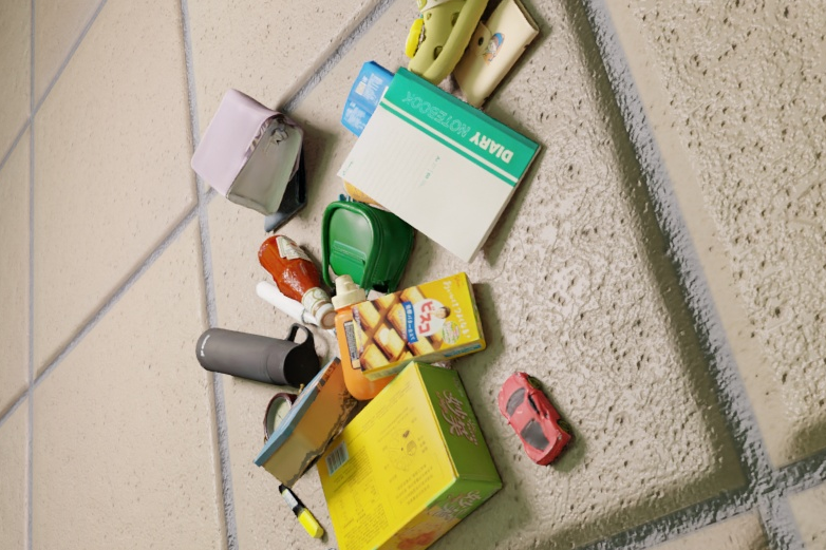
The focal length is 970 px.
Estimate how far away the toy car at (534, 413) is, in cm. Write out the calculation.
Edge pixels: (507, 378), (557, 458)
Physical span across the line of sight: about 9.5 cm
Span in the image = sqrt((557 - 507)^2 + (458 - 378)^2) = 94 px
Depth = focal length * physical span / span in the image = 970 * 9.5 / 94 = 98.0 cm
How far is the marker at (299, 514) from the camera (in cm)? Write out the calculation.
Edge pixels: (281, 484), (321, 539)
Physical span across the line of sight: about 8.9 cm
Span in the image = sqrt((321 - 281)^2 + (539 - 484)^2) = 68 px
Depth = focal length * physical span / span in the image = 970 * 8.9 / 68 = 127.0 cm
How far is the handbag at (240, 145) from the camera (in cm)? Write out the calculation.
Edge pixels: (205, 129), (294, 179)
Physical span across the line of sight: about 15.1 cm
Span in the image = sqrt((294 - 205)^2 + (179 - 129)^2) = 102 px
Depth = focal length * physical span / span in the image = 970 * 15.1 / 102 = 143.6 cm
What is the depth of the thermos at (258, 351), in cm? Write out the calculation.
Edge pixels: (197, 360), (317, 353)
Physical span across the line of sight: about 17.2 cm
Span in the image = sqrt((317 - 197)^2 + (360 - 353)^2) = 120 px
Depth = focal length * physical span / span in the image = 970 * 17.2 / 120 = 139.0 cm
